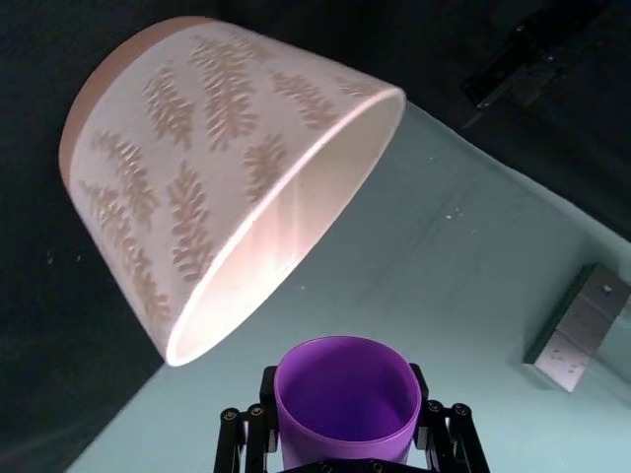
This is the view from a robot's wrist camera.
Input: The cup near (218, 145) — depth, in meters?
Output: 0.100 meters or so.
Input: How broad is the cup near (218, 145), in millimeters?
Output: Maybe 92 millimeters.
